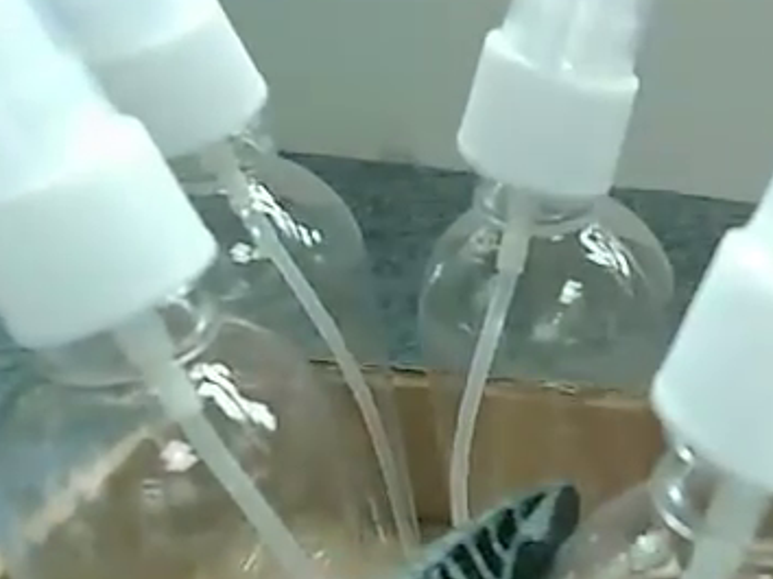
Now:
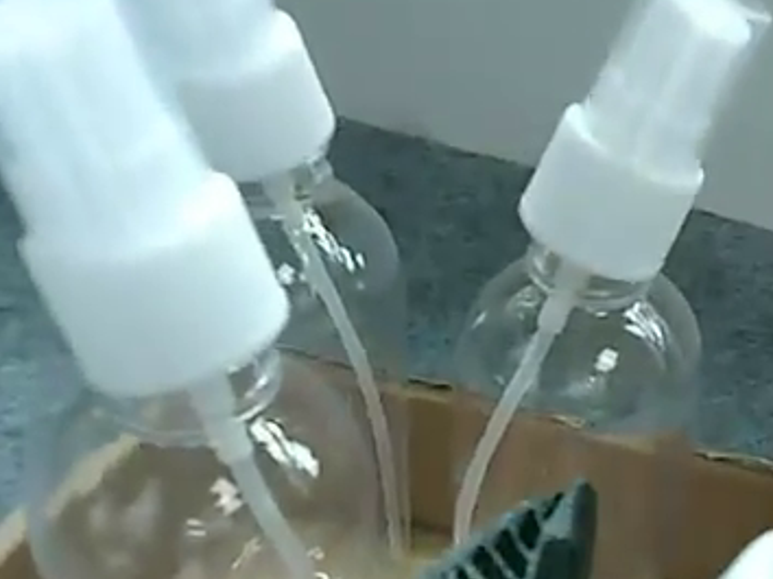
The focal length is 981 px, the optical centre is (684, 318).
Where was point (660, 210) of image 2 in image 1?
[596, 119]
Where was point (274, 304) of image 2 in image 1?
[196, 243]
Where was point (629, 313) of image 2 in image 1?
[585, 238]
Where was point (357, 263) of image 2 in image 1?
[313, 238]
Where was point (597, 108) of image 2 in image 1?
[516, 24]
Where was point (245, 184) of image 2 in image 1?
[180, 156]
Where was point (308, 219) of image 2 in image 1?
[257, 194]
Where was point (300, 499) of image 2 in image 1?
[264, 461]
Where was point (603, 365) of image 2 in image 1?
[568, 298]
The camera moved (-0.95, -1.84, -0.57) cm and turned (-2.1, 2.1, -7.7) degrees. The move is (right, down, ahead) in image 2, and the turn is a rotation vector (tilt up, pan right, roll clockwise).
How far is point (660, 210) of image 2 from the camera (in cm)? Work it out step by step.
In image 1: (596, 119)
Lens distortion: small
Without the rotation = (596, 119) rotated by (2.1, -2.1, 7.7) degrees = (589, 68)
Shift in y = 68 − 210 = -142 px
Pixels from centre = 68 − 318 = -250 px
Depth = (focal length × move down − pixels from centre × move ahead) / shift = (981 × (-1.84) − (-250) × (-0.57)) / (-142) = (-1805.04 − 142.5) / (-142) = -1947.54 / (-142) = 13.7 cm
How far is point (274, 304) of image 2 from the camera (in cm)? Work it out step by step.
In image 1: (196, 243)
Lens distortion: small
Without the rotation = (196, 243) rotated by (2.1, -2.1, 7.7) degrees = (165, 136)
Shift in y = 136 − 304 = -168 px
Pixels from centre = 136 − 318 = -182 px
Depth = (focal length × move down − pixels from centre × move ahead) / shift = (981 × (-1.84) − (-182) × (-0.57)) / (-168) = (-1805.04 − 103.74) / (-168) = -1908.78 / (-168) = 11.4 cm
